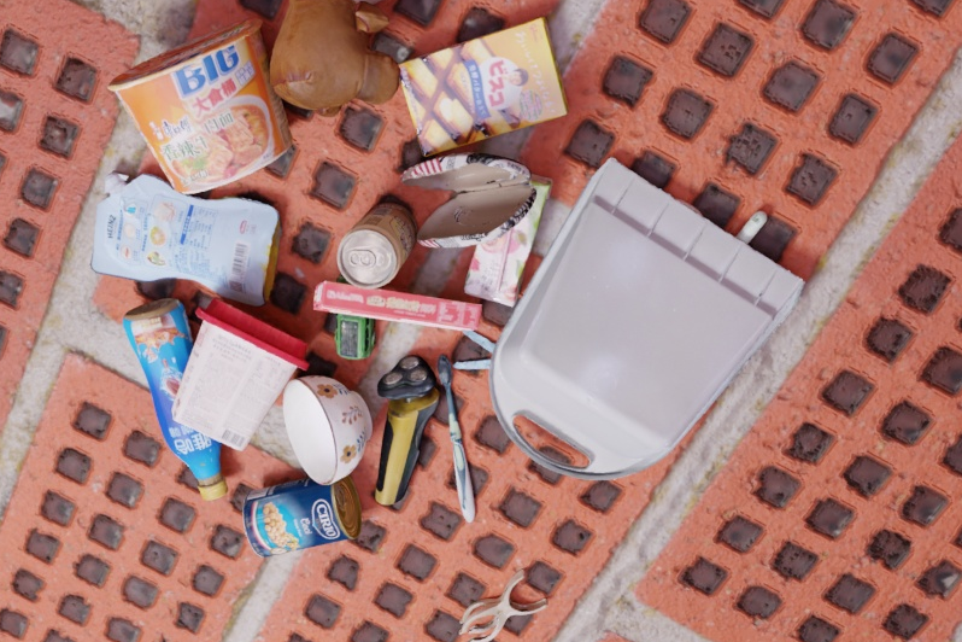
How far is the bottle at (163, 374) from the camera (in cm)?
117.1
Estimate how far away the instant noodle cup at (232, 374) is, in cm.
109.8
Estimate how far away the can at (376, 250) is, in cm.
103.9
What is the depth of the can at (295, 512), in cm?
119.2
